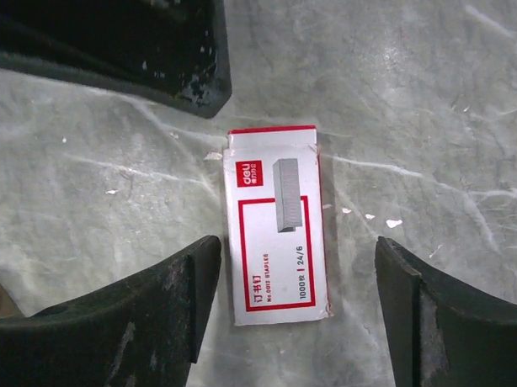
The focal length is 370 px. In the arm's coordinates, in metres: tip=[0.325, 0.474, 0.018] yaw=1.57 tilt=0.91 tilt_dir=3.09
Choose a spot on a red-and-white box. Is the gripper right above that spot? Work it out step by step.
Red-and-white box: at (277, 224)
Spot straight below the gripper: (296, 246)
Offset right in the picture ≈ -0.008 m
Offset up in the picture ≈ 0.009 m
Picture right, in the arm's axes = (cos(yaw), sin(yaw)) = (cos(1.57), sin(1.57)) = (0.001, 1.000)
Picture up, in the arm's axes = (-sin(yaw), cos(yaw)) = (-1.000, 0.001)
Move = offset right * picture right + offset up * picture up = -0.008 * (0.001, 1.000) + 0.009 * (-1.000, 0.001) = (-0.009, -0.008) m
New position = tip + move = (0.325, 0.474) + (-0.009, -0.008) = (0.316, 0.466) m
Length of the move = sqrt((-0.009)^2 + (-0.008)^2) = 0.012 m
Lined up (within 0.02 m)? 0.012 < 0.02, so yes
